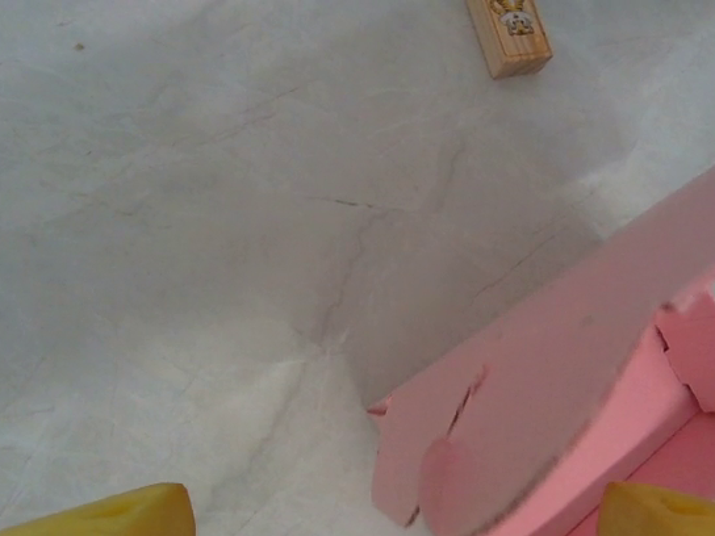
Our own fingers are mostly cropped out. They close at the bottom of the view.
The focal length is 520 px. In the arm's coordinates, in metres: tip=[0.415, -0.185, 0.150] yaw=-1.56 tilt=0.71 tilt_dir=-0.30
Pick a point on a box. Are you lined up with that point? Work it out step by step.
Box: at (661, 434)
Going straight down, the gripper lands at: (314, 464)
Gap right in the image ≈ 0.171 m
Gap up in the image ≈ 0.010 m
Image right, in the arm's axes = (cos(yaw), sin(yaw)) = (cos(-1.56), sin(-1.56)) = (0.011, -1.000)
Image up, in the arm's axes = (-sin(yaw), cos(yaw)) = (1.000, 0.011)
Move = gap right × image right + gap up × image up = 0.171 × (0.011, -1.000) + 0.010 × (1.000, 0.011) = (0.012, -0.171) m
New position = tip + move = (0.415, -0.185) + (0.012, -0.171) = (0.427, -0.356) m
Length of the move = √(0.012² + (-0.171)²) = 0.171 m
Lined up (within 0.02 m)? 0.171 ≥ 0.02, so no
